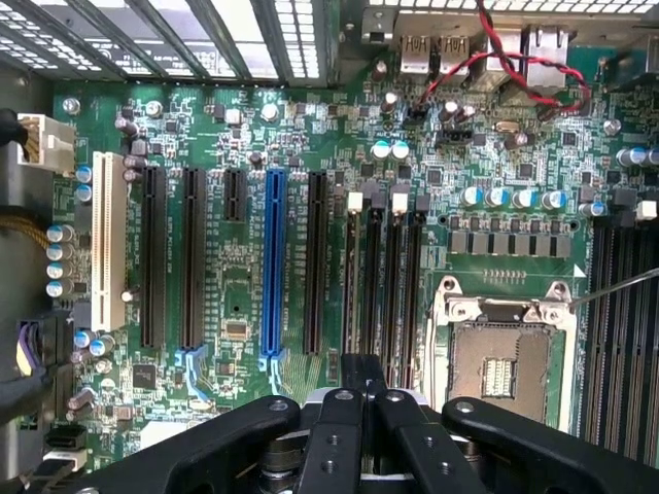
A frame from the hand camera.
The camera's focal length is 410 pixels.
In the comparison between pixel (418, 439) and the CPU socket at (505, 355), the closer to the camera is pixel (418, 439).
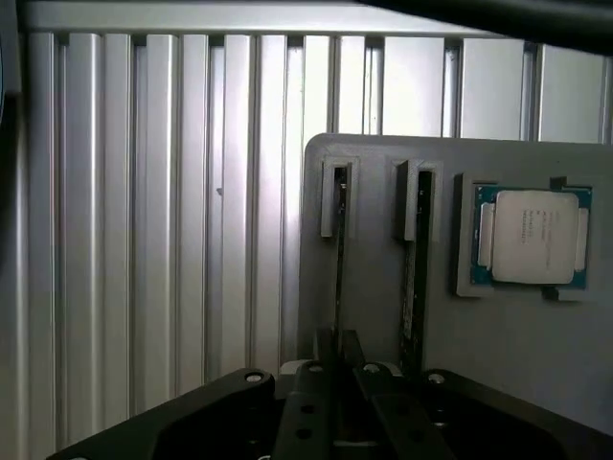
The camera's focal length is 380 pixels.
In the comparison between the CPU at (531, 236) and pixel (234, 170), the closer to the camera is the CPU at (531, 236).
